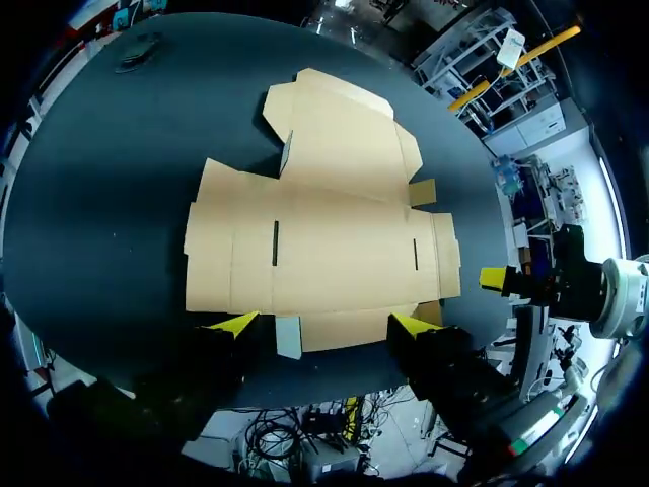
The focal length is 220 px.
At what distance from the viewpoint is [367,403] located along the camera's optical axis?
97.0 cm

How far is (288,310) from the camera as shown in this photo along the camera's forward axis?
193 millimetres

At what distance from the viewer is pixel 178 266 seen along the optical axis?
16.0 centimetres

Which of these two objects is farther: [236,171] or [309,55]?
[309,55]

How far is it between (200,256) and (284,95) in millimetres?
229

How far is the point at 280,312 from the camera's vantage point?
0.620ft

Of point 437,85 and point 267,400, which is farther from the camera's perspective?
point 437,85

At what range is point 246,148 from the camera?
21.0 centimetres

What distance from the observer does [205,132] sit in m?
0.19

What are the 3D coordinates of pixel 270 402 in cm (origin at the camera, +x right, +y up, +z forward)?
(-5.7, -16.7, 16.5)

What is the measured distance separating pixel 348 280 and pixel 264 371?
0.13m

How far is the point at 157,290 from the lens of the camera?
0.14m

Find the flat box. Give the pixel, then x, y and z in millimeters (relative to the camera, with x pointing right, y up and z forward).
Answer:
(325, 255), at (-1, -18, 222)

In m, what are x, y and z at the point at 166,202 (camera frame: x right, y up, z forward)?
(-0.154, 0.035, 0.163)

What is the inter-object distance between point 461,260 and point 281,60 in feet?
1.57

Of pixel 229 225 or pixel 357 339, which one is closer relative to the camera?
pixel 229 225

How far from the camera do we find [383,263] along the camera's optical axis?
25.3cm

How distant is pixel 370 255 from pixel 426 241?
109 mm
